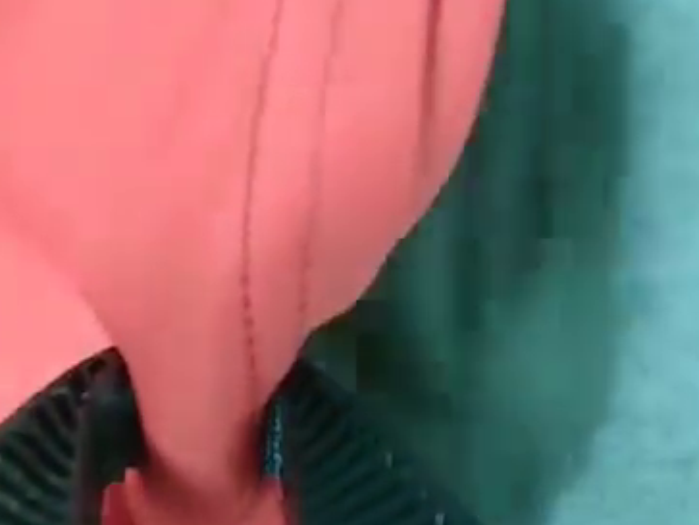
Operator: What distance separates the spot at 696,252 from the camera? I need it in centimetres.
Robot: 24.4 cm
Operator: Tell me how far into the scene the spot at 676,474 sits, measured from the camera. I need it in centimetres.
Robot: 25.3 cm
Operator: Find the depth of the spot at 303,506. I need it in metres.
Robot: 0.101 m
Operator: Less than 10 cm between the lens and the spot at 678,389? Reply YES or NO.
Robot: NO
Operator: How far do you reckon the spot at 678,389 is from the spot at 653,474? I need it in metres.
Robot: 0.024 m
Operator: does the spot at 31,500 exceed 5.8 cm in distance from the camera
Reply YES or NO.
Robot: YES
